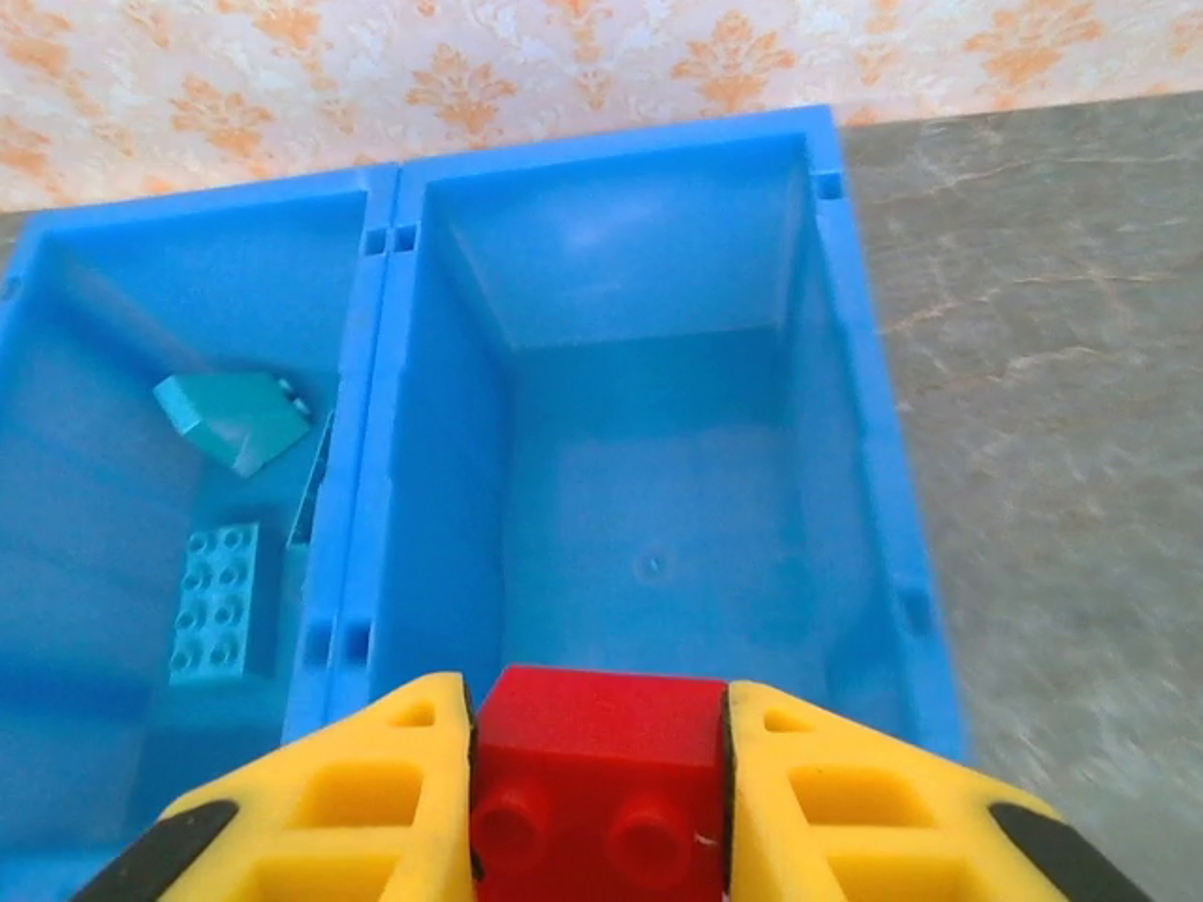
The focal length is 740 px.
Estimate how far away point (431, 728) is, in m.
0.08
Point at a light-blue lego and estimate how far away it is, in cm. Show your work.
Position in the image: (245, 418)
Edge pixels: (206, 374), (273, 458)
Apparent size = √((273 - 206)² + (458 - 374)²) = 107 px
Actual size ≈ 4.6 cm
Depth = focal length · actual size / apparent size = 740 · 4.6 / 107 = 31.8 cm
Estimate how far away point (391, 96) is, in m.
0.40
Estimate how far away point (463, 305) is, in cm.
28.7
